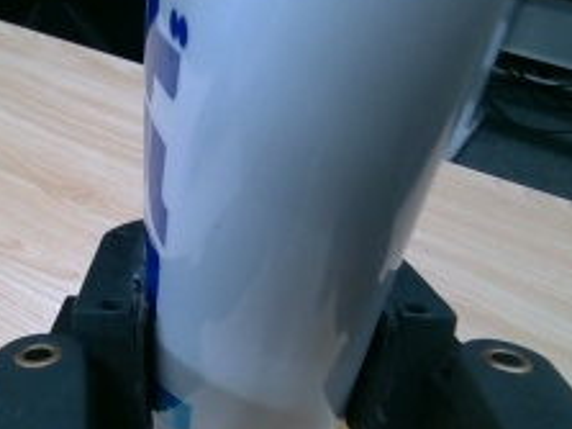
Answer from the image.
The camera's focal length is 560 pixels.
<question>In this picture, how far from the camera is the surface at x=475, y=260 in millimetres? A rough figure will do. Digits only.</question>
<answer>359</answer>
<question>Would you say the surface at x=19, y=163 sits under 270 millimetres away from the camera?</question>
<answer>No.</answer>
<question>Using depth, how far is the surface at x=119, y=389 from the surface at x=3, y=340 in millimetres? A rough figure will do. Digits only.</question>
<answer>245</answer>
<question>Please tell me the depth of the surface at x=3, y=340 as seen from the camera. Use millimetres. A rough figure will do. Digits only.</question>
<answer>274</answer>
